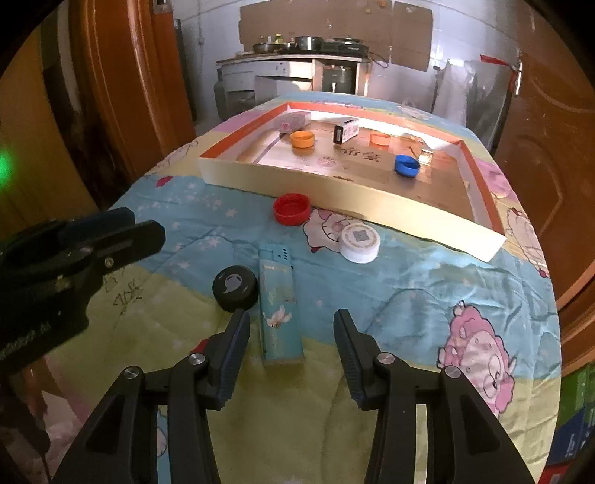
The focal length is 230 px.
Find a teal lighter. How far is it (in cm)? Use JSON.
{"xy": [279, 323], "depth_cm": 12.1}
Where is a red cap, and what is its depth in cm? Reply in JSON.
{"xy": [292, 207], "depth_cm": 18.9}
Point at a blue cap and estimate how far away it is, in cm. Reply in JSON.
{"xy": [405, 165], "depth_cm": 22.6}
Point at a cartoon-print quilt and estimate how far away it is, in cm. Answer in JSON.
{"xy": [434, 306], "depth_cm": 13.1}
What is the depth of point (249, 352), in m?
0.122
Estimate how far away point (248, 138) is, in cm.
27.1
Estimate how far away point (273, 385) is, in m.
0.110
